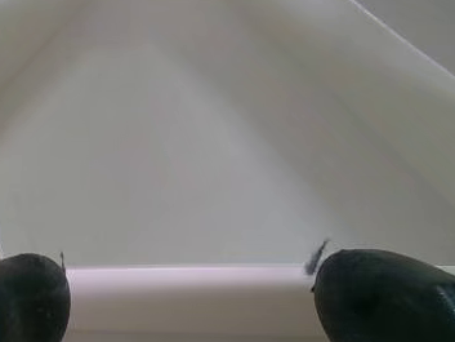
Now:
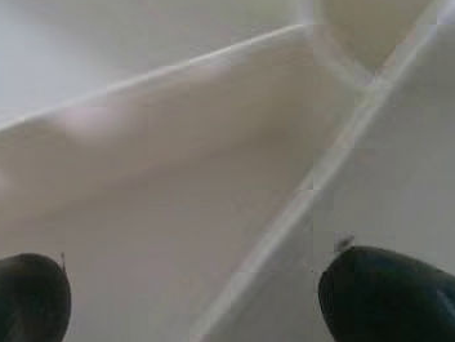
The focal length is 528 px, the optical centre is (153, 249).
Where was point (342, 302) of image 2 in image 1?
on the gripper
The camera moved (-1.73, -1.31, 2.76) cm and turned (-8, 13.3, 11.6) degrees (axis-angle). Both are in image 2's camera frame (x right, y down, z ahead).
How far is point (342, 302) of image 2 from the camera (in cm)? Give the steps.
In image 1: it moves with the camera, so can't triangulate
Depth ≈ 9.4 cm
